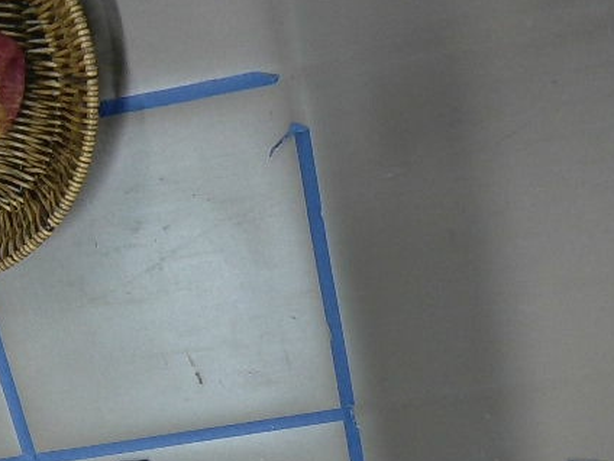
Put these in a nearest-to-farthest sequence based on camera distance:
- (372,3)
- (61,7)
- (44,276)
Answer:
(61,7) < (372,3) < (44,276)

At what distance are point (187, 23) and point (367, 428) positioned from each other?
29.5 centimetres

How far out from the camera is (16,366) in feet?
1.503

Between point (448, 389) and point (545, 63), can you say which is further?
point (448, 389)

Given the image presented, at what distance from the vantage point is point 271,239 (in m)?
0.440

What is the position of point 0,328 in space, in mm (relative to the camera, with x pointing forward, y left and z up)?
(452, 210, -67)

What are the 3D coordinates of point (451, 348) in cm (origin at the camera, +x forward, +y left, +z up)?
(45.7, -9.8, -8.1)

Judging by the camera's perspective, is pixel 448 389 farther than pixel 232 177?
Yes

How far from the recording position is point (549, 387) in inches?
18.29

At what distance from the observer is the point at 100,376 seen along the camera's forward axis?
460 mm

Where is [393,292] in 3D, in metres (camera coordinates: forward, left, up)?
(0.449, -0.058, -0.041)

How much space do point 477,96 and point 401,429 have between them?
23.2 cm

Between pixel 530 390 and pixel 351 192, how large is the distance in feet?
0.619

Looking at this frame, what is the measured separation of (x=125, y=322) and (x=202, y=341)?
5.4 cm

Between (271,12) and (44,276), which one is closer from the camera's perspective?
(271,12)

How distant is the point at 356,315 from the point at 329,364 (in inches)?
1.59

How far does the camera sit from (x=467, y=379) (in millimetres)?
462

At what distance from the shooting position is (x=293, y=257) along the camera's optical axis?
44.3 centimetres

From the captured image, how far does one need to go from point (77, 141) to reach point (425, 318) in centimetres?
25.0

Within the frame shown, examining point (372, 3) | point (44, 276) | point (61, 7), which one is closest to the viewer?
point (61, 7)

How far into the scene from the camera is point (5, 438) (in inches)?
18.52

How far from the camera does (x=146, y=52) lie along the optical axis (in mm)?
414

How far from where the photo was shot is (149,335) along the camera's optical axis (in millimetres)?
454
